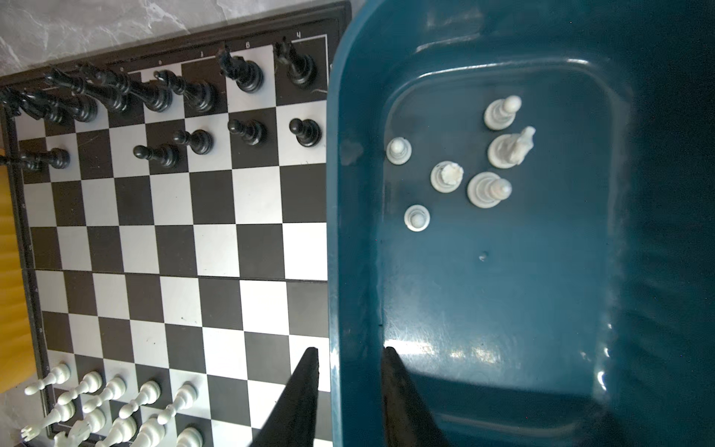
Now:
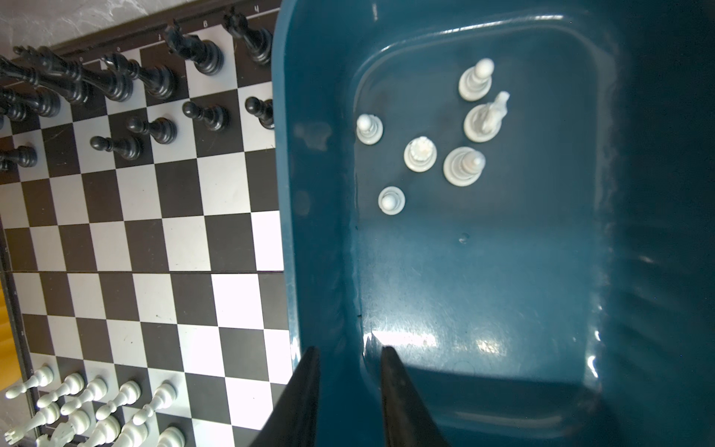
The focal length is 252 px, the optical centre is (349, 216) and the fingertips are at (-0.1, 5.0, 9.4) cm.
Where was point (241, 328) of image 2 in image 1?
[267, 333]
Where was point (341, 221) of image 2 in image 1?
[369, 235]
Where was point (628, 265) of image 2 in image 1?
[635, 288]
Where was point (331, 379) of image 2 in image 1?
[358, 385]
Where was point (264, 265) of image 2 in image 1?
[293, 273]
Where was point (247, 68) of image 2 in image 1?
[287, 89]
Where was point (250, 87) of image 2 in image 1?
[289, 106]
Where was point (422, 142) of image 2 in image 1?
[452, 167]
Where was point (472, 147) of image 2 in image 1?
[496, 173]
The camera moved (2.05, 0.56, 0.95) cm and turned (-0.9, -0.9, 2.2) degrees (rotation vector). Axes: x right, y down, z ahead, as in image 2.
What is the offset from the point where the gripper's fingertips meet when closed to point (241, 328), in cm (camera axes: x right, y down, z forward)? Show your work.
Same point in image 1: (267, 333)
Lens distortion: small
With the camera's turn undone = (267, 333) rotated by (0.9, 0.9, -2.2) degrees = (276, 331)
Parallax in x = 276 - 241 = 35 px
Pixels from centre = 276 - 349 = -73 px
Depth = (focal length × move right - pixels from centre × move ahead) / parallax = (252 × 2.05 - (-73) × 0.95) / 35 = (516.6 - (-69.35)) / 35 = 585.95 / 35 = 16.7 cm
Right of the camera ≈ -7.1 cm
Down from the camera ≈ 6.9 cm
From the fingertips = (right, down, depth) - fingertips = (-7.1, 6.9, 16.7) - (-0.1, 5.0, 9.4) = (-7.0, 1.9, 7.3) cm
Between the fingers? no
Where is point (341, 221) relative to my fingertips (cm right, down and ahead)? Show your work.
Same point in image 1: (369, 235)
Lens distortion: small
With the camera's turn undone = (369, 235) rotated by (0.9, 0.9, -2.2) degrees = (374, 230)
Parallax in x = 374 - 341 = 33 px
Pixels from centre = 374 - 349 = 25 px
Depth = (focal length × move right - pixels from centre × move ahead) / parallax = (252 × 2.05 - 25 × 0.95) / 33 = (516.6 - 23.75) / 33 = 492.85 / 33 = 14.9 cm
Right of the camera = (x - centre x) × depth / focal length = (341 - 349) × 14.9 / 252 = -0.5 cm
Down from the camera = (y - centre y) × depth / focal length = (221 - 216) × 14.9 / 252 = 0.3 cm
From the fingertips = (right, down, depth) - fingertips = (-0.5, 0.3, 14.9) - (-0.1, 5.0, 9.4) = (-0.4, -4.7, 5.5) cm
Between the fingers? no
